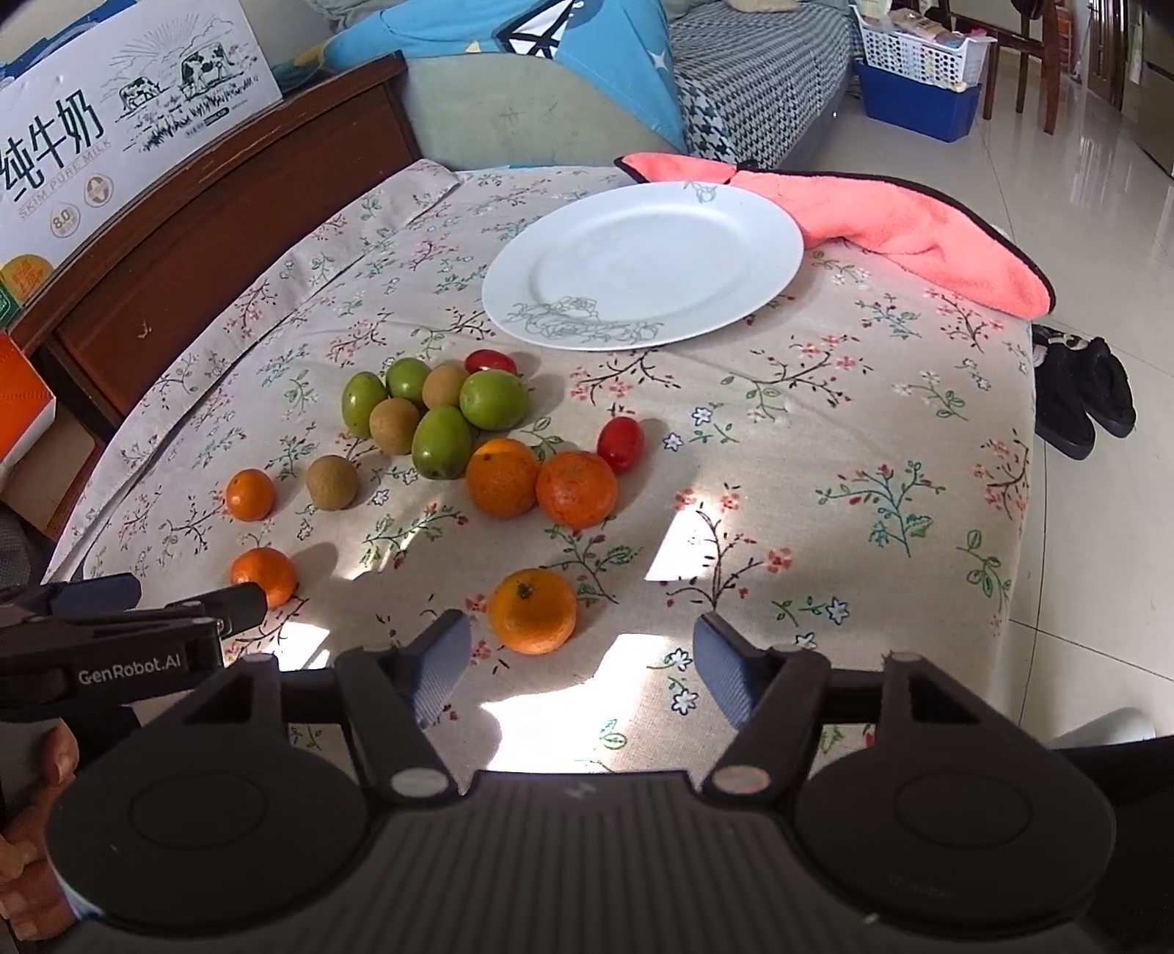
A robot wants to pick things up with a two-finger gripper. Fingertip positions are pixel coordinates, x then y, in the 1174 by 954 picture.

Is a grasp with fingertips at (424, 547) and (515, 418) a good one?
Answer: No

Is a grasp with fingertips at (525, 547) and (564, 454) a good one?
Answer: Yes

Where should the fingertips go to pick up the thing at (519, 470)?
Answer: [[517, 556], [560, 439]]

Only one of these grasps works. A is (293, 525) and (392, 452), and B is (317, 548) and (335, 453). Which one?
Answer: B

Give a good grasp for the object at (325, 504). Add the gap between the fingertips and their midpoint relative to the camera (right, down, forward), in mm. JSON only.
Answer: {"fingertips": [[329, 541], [346, 453]], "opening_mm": 56, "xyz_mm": [-124, 0, 262]}

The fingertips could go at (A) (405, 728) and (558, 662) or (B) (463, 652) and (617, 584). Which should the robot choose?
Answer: B

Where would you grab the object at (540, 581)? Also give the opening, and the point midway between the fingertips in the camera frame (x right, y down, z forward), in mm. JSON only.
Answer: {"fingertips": [[481, 662], [599, 580]], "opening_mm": 54, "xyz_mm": [-14, 47, 198]}

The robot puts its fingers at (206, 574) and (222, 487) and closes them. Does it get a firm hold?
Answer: No

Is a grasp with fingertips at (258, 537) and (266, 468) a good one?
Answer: Yes

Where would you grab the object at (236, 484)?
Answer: [[224, 526], [292, 479]]

